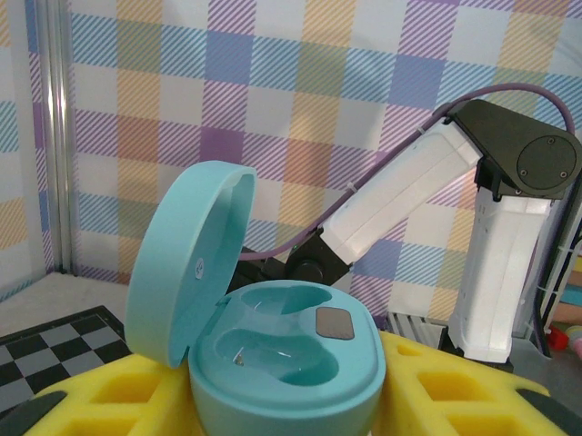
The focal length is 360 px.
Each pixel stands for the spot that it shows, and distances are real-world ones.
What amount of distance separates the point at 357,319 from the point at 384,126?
651 millimetres

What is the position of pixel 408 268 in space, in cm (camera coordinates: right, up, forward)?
(25.9, -10.4, 75.0)

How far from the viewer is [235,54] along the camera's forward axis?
670mm

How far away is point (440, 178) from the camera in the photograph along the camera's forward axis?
0.359m

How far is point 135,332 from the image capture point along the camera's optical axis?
6.1 cm

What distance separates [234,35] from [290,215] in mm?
361

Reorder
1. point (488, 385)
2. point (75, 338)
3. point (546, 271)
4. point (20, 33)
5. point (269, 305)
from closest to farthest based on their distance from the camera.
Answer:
point (488, 385), point (269, 305), point (75, 338), point (20, 33), point (546, 271)

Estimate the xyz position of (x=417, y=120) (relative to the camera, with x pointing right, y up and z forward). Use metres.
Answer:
(0.249, 0.187, 0.672)

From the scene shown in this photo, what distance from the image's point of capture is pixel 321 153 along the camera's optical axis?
2.316 feet

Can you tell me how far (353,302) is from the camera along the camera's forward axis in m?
0.094

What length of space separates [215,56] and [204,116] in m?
0.114

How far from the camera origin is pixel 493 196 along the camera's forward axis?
359 millimetres

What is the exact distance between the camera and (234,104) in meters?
0.696

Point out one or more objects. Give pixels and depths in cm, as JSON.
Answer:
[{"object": "teal charging case", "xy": [286, 363], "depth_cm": 7.3}, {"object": "lid", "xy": [186, 263], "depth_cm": 5.8}]

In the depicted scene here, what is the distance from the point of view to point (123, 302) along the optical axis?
68.1 cm

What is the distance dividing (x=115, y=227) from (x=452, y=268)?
73.3cm

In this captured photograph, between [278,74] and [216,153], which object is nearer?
[278,74]

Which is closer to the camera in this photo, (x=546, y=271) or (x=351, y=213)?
(x=351, y=213)
